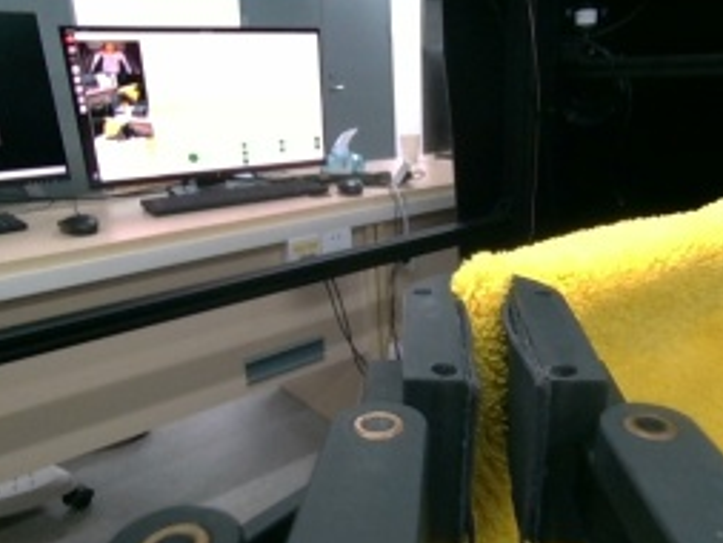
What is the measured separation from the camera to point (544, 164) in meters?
1.356

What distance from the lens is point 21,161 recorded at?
146.7 centimetres

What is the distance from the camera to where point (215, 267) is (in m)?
1.331

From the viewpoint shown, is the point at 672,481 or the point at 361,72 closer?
the point at 672,481

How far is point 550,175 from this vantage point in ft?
4.506

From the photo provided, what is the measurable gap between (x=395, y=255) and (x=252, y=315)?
42.0cm

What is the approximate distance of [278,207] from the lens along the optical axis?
58.53 inches

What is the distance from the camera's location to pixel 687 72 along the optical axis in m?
1.119

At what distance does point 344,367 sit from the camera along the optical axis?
1.820 meters

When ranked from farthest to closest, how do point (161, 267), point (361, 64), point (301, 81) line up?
1. point (361, 64)
2. point (301, 81)
3. point (161, 267)

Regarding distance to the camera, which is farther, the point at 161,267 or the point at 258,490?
the point at 258,490

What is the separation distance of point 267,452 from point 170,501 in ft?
0.971

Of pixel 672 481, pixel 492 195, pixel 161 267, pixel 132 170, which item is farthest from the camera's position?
pixel 132 170

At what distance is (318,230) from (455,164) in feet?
1.134

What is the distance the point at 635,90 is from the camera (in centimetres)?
126.9

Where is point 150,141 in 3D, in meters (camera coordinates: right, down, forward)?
(-0.508, -0.314, 1.563)

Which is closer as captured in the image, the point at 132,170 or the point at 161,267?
the point at 161,267

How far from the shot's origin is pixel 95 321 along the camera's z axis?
2.924ft

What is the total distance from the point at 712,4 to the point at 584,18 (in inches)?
10.15

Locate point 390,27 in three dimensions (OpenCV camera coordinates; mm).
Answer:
(273, -2246, 5782)

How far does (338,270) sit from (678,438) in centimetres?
108.0

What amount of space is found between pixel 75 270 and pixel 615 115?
112.0 cm

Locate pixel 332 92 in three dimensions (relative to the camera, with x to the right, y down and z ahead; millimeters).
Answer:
(-239, -1563, 5540)
